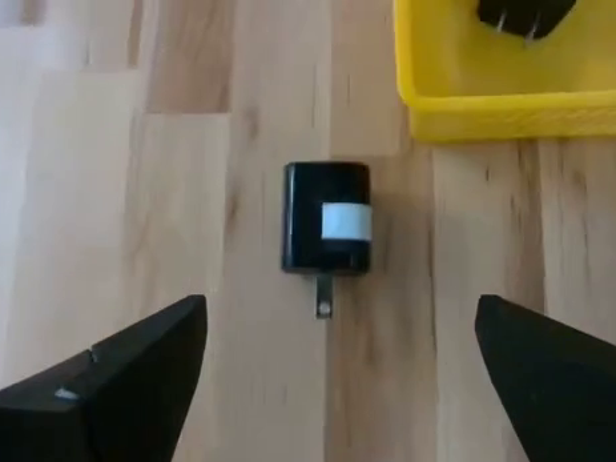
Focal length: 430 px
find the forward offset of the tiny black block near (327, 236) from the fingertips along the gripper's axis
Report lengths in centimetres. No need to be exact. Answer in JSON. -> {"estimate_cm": 5}
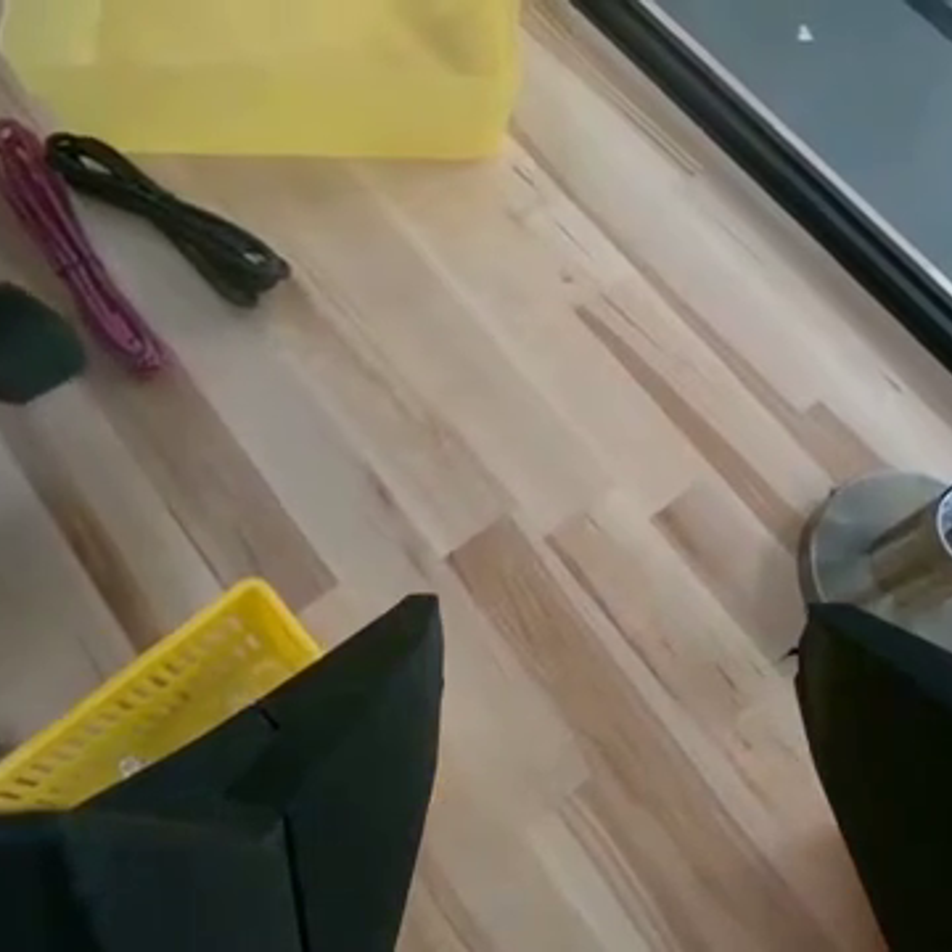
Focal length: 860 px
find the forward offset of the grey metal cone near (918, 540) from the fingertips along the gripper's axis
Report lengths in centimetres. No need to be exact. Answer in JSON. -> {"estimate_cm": 24}
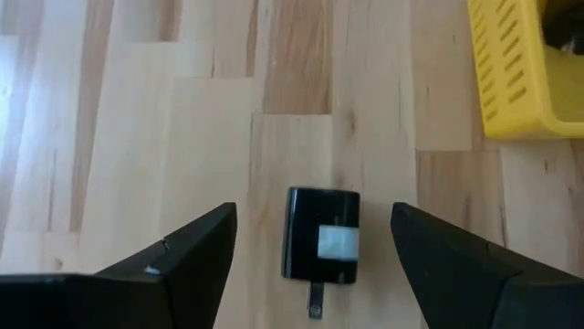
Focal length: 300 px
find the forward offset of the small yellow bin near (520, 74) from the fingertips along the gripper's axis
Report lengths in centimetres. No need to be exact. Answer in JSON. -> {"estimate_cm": 2}
